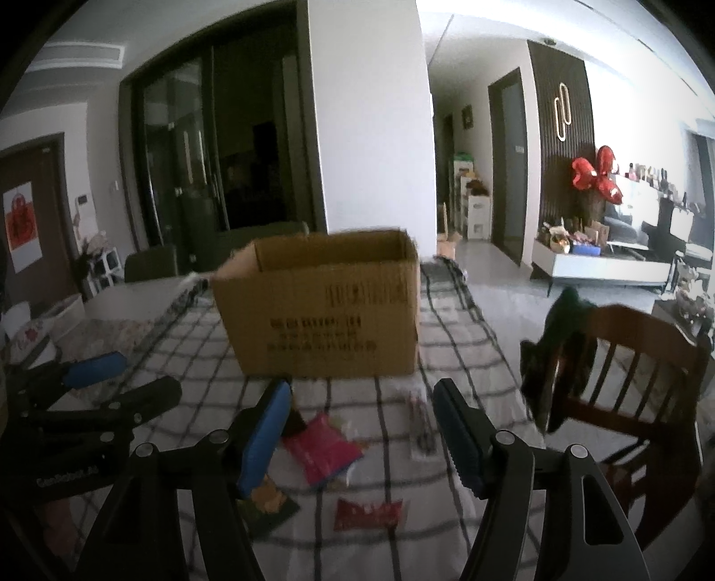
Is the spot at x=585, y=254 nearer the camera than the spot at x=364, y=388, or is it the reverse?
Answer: the spot at x=364, y=388
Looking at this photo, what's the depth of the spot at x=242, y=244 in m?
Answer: 0.802 m
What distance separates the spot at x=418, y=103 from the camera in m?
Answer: 1.080 m
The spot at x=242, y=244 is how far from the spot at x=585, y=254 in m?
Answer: 2.352 m
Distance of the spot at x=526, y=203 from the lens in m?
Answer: 2.131 m
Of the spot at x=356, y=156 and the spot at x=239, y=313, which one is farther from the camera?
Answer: the spot at x=356, y=156
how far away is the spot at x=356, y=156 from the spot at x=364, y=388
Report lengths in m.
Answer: 1.261 m
